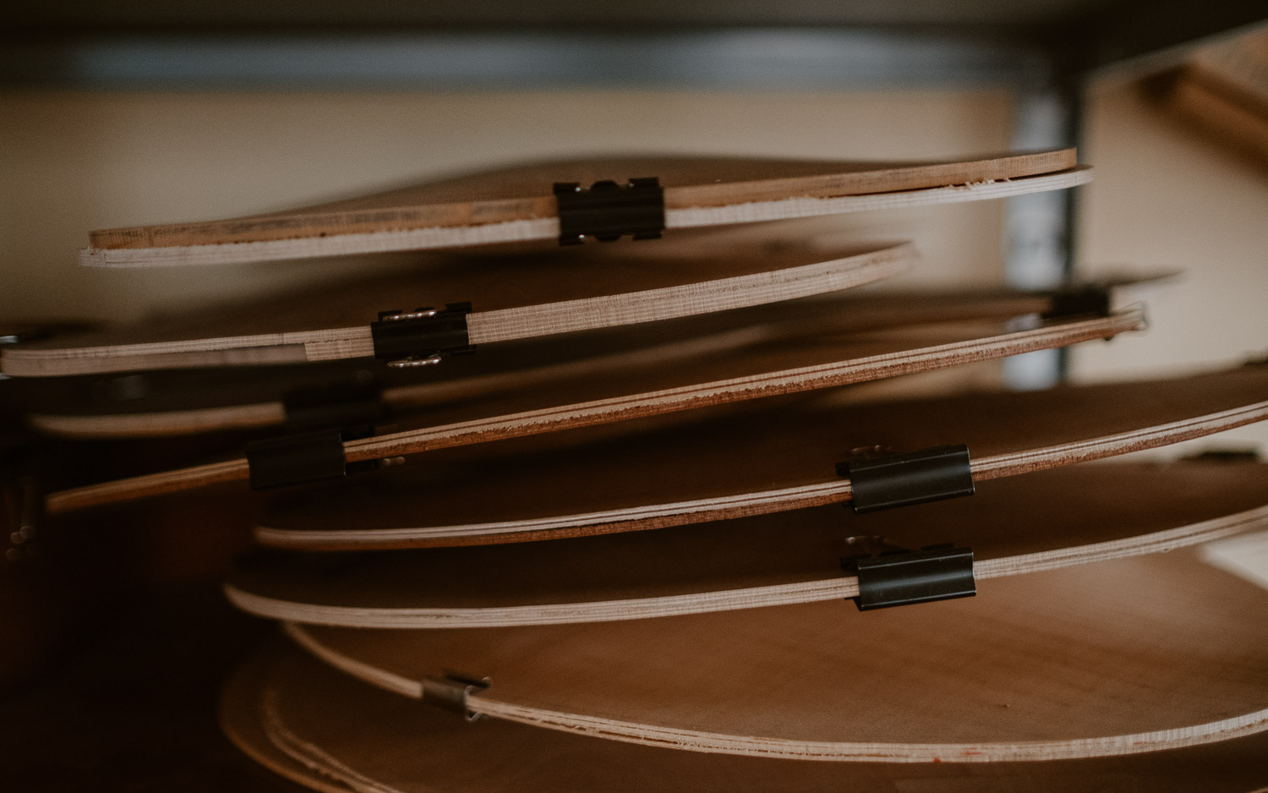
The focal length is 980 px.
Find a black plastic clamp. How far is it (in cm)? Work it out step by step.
Pixel: (908, 478)
Edges: (849, 486), (971, 470)
Apparent size = √((971 - 849)² + (486 - 470)²) = 123 px
Physical size ≈ 4.1 cm
Depth = focal length · physical size / apparent size = 980 · 4.1 / 123 = 32.7 cm
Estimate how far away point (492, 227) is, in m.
0.298
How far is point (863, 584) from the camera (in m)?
0.326
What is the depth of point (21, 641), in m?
0.446
